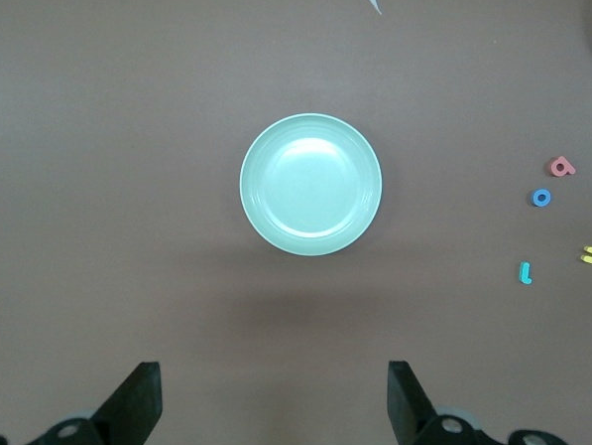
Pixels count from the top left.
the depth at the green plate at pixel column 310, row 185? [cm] 55.4 centimetres
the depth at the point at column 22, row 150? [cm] 56.7 centimetres
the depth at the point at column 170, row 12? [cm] 52.8 centimetres
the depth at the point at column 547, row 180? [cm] 54.3 centimetres
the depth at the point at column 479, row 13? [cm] 51.2 centimetres
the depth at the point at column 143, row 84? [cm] 54.5 centimetres
